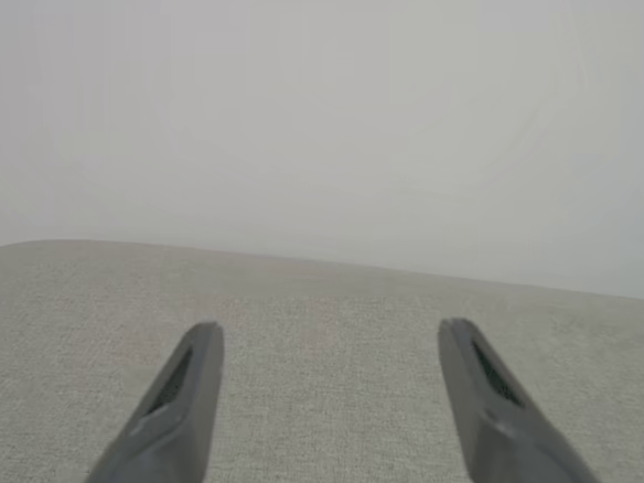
depth of the spot at pixel (585, 182)
A) 683 millimetres
B) 143 millimetres
C) 313 millimetres
A
depth of the spot at pixel (462, 346)
A) 61 millimetres
B) 95 millimetres
B
depth of the spot at pixel (264, 323)
A) 411 millimetres
B) 246 millimetres
A
